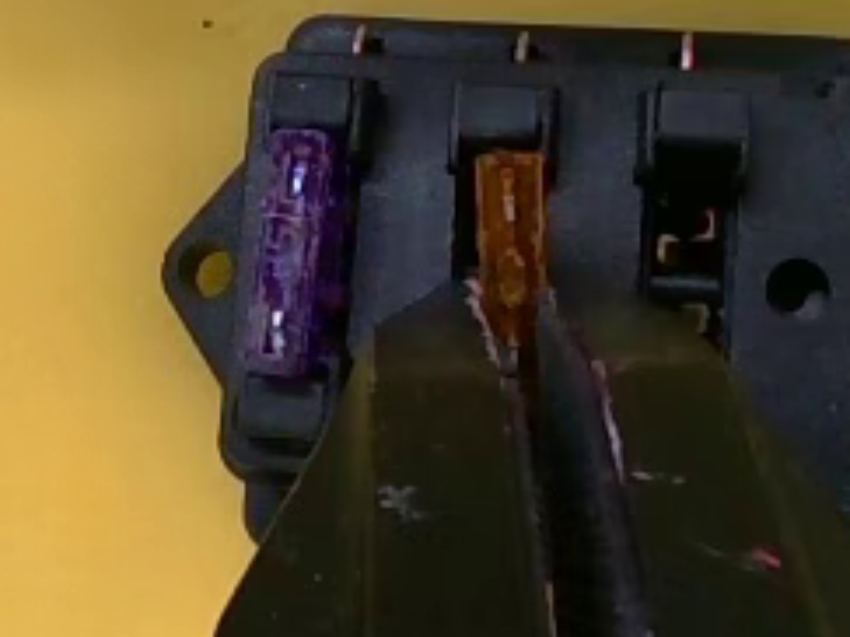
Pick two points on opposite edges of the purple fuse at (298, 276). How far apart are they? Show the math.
Real size ≈ 2.0 cm
Endpoints: (285, 374), (319, 132)
Size in the image = sqrt((319 - 285)^2 + (374 - 132)^2) = 244 px
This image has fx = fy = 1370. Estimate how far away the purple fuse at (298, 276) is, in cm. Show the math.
Distance from the camera = focal length * real size / size in the image = 1370 * 2.0 / 244 = 11.2 cm
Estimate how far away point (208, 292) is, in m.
0.128
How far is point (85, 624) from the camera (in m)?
0.129
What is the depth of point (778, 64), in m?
0.119
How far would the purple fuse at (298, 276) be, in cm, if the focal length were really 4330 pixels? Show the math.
Distance from the camera = focal length * real size / size in the image = 4330 * 2.0 / 244 = 35.5 cm
